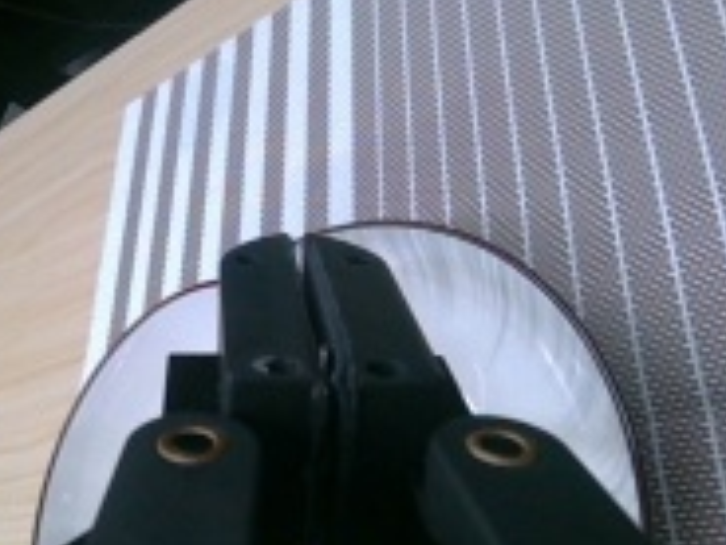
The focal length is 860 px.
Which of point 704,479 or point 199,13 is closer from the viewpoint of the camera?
point 704,479

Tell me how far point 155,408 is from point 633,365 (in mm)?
125

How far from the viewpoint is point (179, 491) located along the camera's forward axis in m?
0.06

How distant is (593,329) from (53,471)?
0.15 m

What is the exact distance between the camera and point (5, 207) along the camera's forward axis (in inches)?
19.51

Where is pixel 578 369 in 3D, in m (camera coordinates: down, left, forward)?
(0.022, -0.049, 0.213)

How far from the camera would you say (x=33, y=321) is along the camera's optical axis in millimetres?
419

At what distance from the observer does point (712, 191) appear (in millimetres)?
238

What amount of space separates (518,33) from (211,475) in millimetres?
258

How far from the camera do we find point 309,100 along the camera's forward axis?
1.155 ft

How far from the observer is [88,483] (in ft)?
0.77

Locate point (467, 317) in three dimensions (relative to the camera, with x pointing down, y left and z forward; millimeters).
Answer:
(12, -28, 248)

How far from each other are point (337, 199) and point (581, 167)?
9.1 centimetres

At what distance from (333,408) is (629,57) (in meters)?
0.22

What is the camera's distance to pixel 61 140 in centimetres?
48.1

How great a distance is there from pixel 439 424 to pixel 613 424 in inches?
5.14

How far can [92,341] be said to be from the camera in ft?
1.25

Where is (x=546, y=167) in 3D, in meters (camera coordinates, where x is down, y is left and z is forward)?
(-0.032, -0.053, 0.271)

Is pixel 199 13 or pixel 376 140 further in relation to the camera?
pixel 199 13

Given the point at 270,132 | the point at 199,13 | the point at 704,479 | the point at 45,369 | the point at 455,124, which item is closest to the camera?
the point at 704,479

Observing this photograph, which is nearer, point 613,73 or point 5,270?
point 613,73

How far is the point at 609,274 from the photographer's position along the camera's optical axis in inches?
9.65

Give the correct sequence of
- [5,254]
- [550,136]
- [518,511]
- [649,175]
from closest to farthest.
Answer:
1. [518,511]
2. [649,175]
3. [550,136]
4. [5,254]
